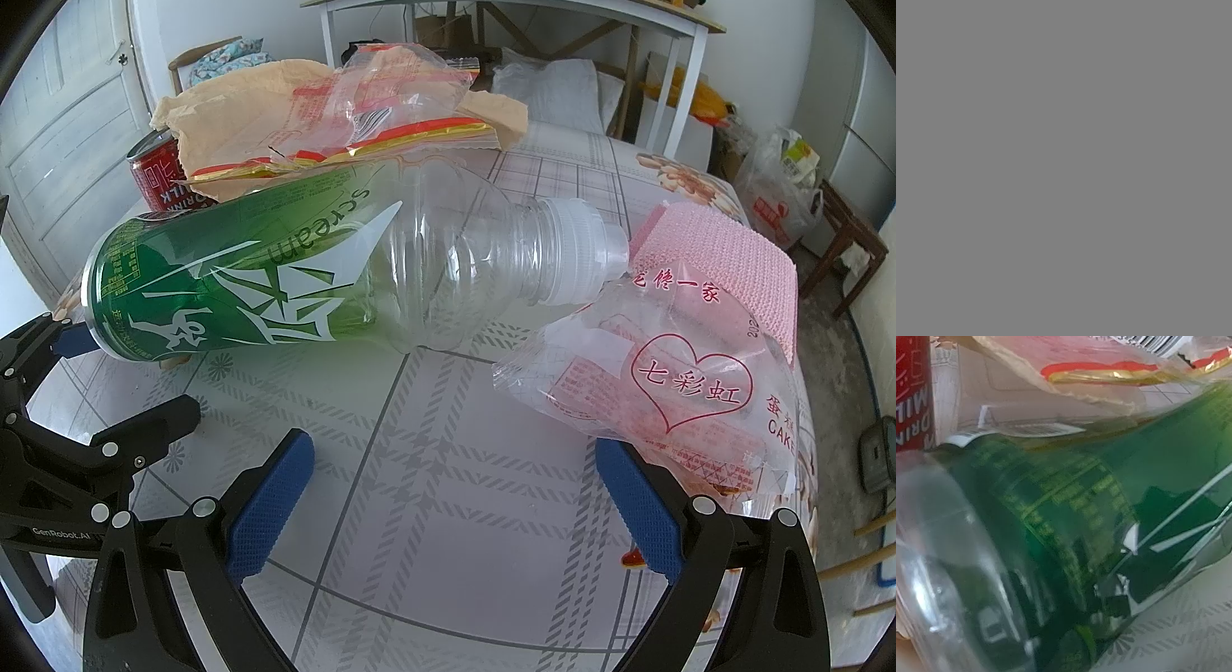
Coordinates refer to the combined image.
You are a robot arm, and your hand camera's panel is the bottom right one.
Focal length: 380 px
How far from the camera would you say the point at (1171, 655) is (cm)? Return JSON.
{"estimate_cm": 14.7}
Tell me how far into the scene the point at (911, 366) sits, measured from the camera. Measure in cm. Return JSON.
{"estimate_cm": 11.2}
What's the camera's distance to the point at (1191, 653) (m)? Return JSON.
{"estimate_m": 0.150}
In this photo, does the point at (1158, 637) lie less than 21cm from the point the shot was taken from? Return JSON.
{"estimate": true}
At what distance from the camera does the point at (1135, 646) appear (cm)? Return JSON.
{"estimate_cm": 14.7}
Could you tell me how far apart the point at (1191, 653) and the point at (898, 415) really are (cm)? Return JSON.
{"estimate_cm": 14.9}
